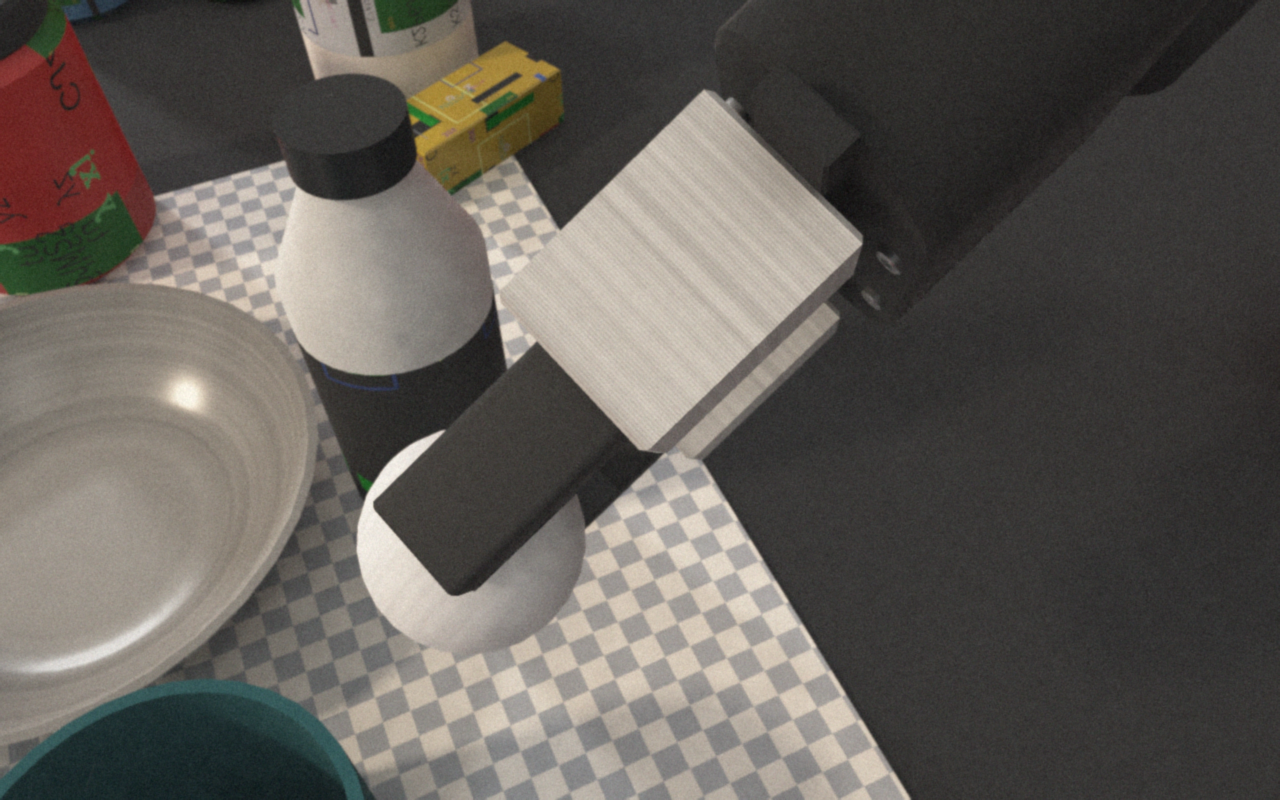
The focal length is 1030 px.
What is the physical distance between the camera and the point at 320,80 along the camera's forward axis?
240 millimetres

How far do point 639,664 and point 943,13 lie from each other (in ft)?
0.726

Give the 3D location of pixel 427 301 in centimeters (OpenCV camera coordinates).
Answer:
(-5.2, -2.4, 25.2)

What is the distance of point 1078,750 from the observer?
0.291m

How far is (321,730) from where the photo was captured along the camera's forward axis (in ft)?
0.706

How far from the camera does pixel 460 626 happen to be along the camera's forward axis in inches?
6.56

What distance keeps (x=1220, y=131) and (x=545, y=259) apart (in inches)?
17.32

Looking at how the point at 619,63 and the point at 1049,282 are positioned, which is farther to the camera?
the point at 619,63

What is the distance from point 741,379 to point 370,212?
4.79 inches

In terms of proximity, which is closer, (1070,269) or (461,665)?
(461,665)

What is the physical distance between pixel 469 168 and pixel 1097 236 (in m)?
0.264

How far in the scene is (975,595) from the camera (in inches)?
12.67

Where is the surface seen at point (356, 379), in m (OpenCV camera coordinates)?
(-0.073, -0.005, 0.264)

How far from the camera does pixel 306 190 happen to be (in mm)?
234

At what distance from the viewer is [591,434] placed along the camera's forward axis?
5.86 inches

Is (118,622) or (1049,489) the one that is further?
(1049,489)

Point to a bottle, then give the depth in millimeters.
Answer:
[380, 274], 244 millimeters

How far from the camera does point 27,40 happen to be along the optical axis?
0.345 meters
